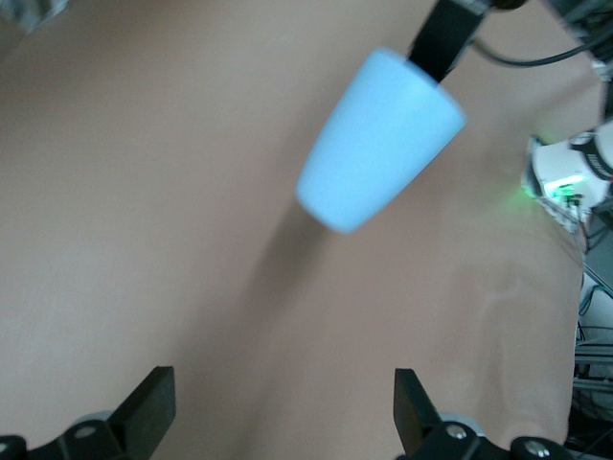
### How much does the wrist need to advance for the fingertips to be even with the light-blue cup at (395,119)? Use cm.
About 8.5 centimetres along the axis.

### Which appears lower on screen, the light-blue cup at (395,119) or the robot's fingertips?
In the image, the robot's fingertips appear lower than the light-blue cup at (395,119).

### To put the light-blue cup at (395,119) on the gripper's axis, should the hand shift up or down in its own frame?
Shift up.

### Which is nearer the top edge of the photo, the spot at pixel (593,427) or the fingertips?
The fingertips are nearer the top of the photo than the spot at pixel (593,427).

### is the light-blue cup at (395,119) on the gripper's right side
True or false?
true

